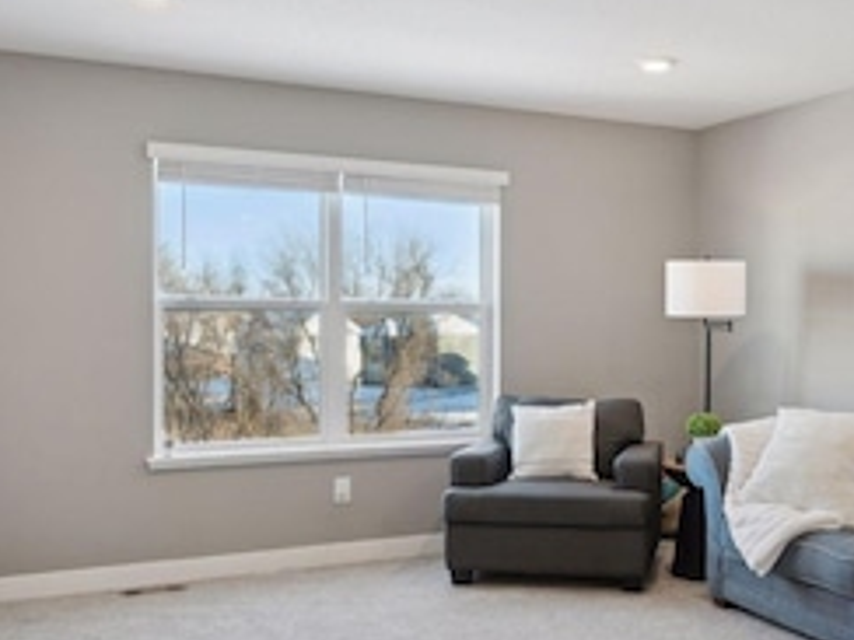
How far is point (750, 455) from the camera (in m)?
4.934
